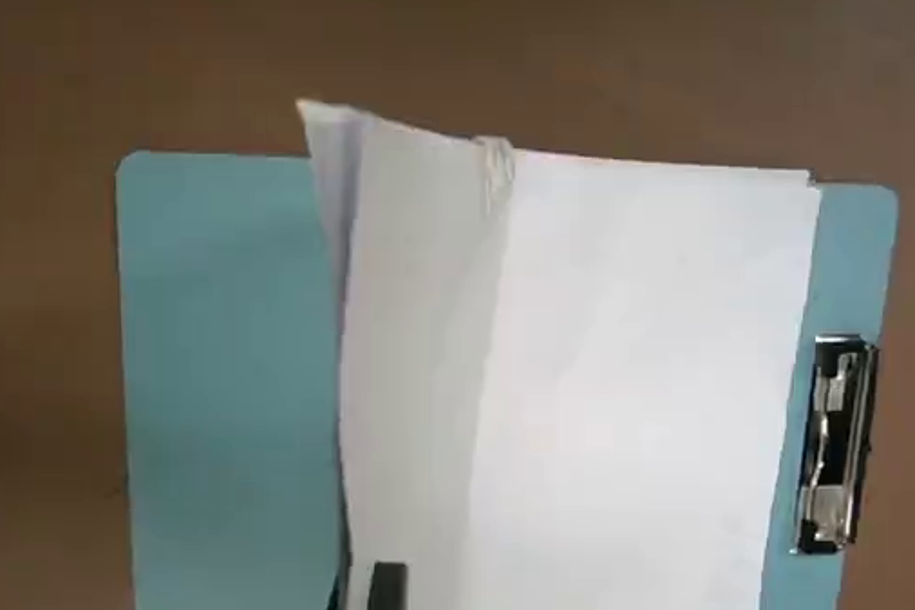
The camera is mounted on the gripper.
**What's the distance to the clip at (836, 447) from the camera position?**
approx. 30.3 centimeters

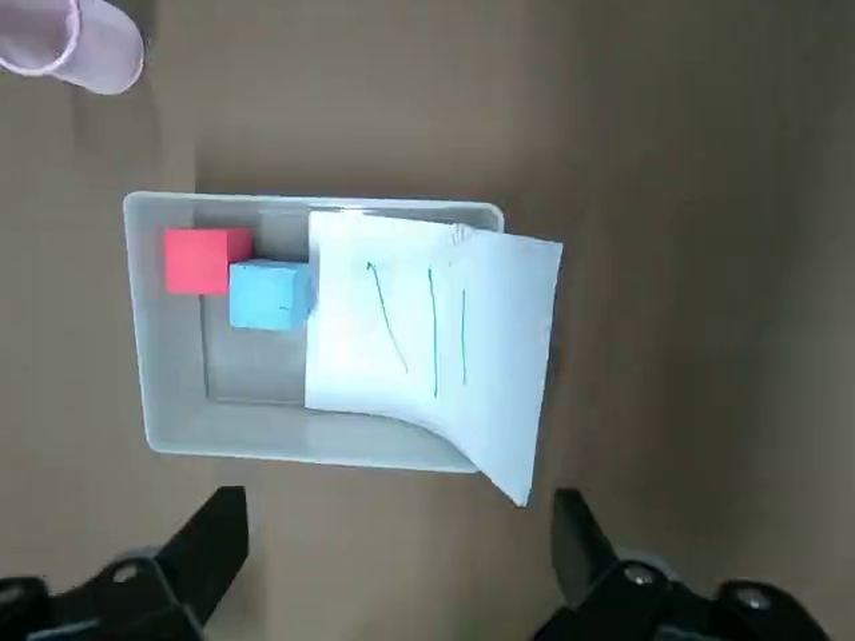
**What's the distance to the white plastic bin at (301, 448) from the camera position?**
approx. 49.7 centimeters

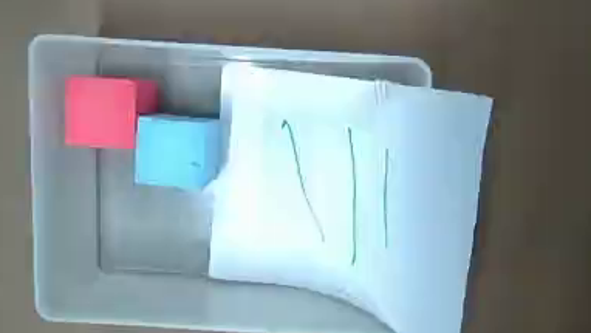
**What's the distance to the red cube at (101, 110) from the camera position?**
approx. 51.9 centimeters

